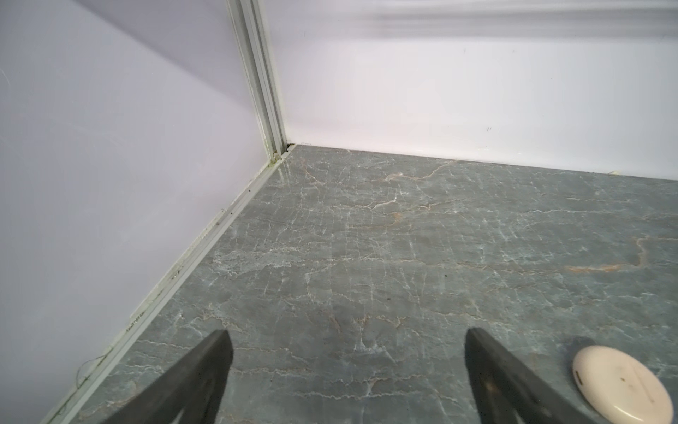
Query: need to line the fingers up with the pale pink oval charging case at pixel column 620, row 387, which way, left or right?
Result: right
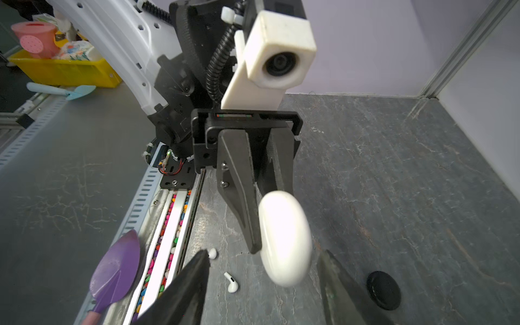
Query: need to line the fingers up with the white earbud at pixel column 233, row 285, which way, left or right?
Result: left
